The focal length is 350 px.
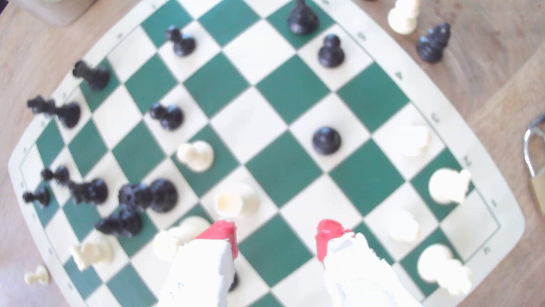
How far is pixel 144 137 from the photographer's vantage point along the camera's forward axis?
230 millimetres

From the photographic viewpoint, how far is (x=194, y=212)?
0.221 meters

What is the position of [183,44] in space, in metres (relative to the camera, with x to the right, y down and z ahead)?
(-0.072, -0.082, 0.225)

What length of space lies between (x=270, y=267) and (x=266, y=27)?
16.2cm

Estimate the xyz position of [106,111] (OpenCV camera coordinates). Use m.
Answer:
(-0.139, -0.038, 0.236)

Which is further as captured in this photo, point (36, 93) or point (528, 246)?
point (36, 93)

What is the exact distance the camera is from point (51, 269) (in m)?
0.230

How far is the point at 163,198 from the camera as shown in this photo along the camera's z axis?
0.212m

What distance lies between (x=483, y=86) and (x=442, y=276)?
0.138m

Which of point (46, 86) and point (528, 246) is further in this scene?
point (46, 86)

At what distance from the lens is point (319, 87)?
0.729ft

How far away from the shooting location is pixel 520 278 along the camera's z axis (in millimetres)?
194

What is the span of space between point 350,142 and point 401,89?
5.0 centimetres

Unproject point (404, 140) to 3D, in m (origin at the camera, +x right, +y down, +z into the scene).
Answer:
(0.073, -0.012, 0.206)

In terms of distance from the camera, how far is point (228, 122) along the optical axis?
0.739 ft

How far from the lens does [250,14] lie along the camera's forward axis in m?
0.233

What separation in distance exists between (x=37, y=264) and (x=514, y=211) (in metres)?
0.410

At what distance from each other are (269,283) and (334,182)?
0.077 metres

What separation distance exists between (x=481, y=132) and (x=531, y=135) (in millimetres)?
48

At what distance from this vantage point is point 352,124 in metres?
0.218
